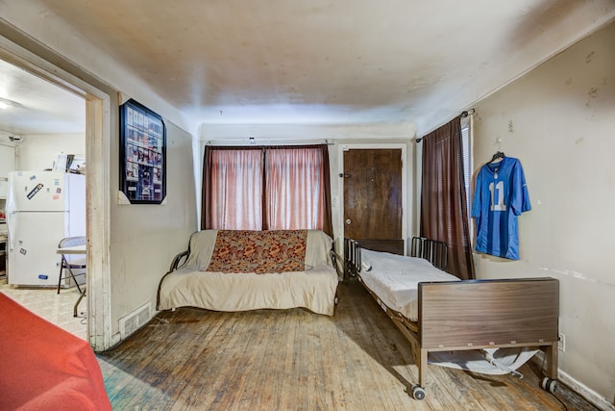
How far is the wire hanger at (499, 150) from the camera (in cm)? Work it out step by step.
Opposite edges: (499, 136), (491, 163)
Actual size ≈ 24.0 cm
Size in pixels = sqrt((499 - 491)^2 + (163 - 136)^2) = 28 px
Focal length ≈ 260 px
Distance from the camera = focal length * actual size / size in pixels = 260 * 24.0 / 28 = 222.9 cm
